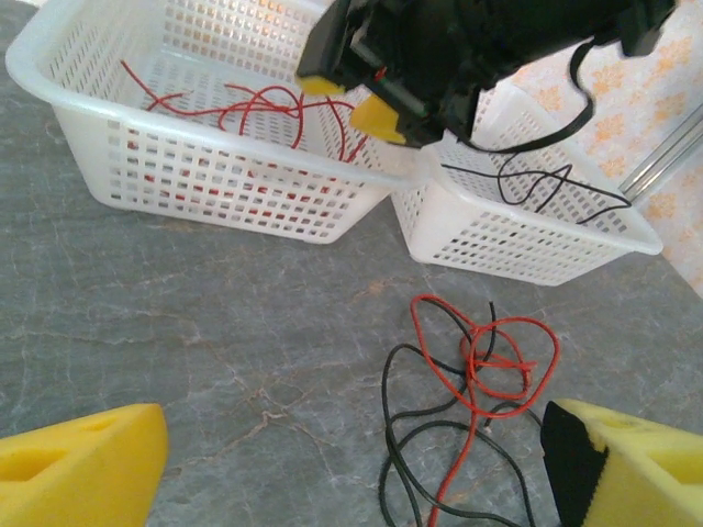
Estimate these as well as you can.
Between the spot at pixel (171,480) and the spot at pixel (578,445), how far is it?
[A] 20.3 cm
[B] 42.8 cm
A
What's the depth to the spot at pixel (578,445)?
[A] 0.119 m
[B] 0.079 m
B
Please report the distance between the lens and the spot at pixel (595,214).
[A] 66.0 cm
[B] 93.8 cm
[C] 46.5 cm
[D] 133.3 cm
C
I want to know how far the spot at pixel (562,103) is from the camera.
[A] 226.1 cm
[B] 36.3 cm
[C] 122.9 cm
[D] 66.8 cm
D
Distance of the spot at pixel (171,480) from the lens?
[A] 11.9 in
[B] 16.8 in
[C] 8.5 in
C
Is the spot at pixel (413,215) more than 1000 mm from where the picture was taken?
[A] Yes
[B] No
B
